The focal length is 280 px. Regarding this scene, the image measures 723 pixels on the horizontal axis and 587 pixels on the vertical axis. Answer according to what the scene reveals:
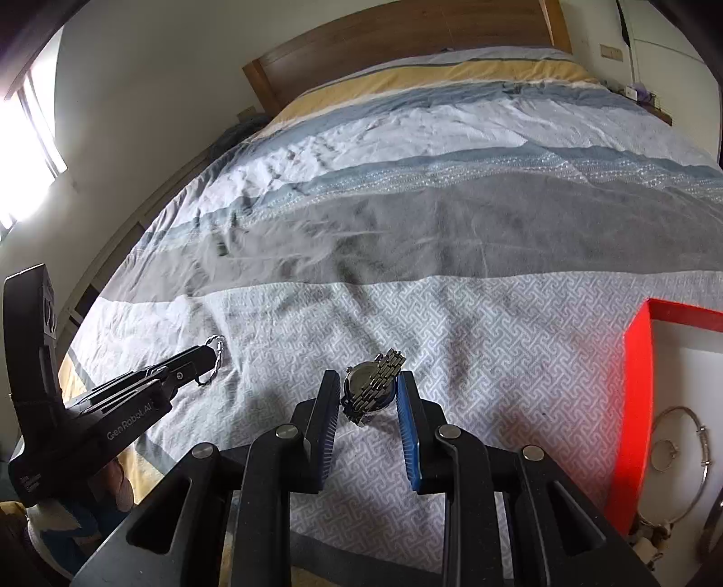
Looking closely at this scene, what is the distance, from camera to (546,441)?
10.5 cm

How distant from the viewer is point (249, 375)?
198 mm

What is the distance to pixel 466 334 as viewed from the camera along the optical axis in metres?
0.160

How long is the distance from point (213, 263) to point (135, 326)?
18.9 centimetres

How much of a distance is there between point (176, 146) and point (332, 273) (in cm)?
181.1

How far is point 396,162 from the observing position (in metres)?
0.357

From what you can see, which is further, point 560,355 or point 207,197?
point 207,197

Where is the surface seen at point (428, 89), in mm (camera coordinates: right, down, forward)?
(198, -714, 689)

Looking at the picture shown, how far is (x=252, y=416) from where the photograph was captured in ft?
0.567

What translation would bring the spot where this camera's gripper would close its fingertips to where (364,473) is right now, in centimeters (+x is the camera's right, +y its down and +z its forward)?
(-0.3, 5.3, 0.2)

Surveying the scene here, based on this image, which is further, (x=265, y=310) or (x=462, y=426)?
(x=265, y=310)

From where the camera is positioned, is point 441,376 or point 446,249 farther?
point 446,249

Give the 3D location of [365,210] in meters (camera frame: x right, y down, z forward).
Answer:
(-0.003, -0.105, 0.288)

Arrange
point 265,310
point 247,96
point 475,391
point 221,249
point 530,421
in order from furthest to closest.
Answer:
point 247,96, point 221,249, point 265,310, point 475,391, point 530,421

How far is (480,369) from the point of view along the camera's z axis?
0.144m

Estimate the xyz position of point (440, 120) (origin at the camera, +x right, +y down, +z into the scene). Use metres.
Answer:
(0.142, -0.368, 0.444)

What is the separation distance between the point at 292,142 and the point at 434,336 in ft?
2.591

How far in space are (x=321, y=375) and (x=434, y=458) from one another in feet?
0.407

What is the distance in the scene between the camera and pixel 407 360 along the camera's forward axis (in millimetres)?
165

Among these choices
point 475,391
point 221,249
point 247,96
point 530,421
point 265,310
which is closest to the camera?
point 530,421

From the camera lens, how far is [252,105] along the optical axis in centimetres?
139.2

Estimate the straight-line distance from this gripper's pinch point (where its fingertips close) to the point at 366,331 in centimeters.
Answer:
6.2

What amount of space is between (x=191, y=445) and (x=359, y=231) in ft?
0.804

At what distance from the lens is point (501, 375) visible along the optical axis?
136mm

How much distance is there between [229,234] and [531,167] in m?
0.431

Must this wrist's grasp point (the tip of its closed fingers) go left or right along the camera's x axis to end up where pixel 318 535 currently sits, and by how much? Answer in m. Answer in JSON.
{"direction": "left", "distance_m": 0.028}

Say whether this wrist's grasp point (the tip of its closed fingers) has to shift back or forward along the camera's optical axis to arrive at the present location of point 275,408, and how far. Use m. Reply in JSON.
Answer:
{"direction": "forward", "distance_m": 0.044}
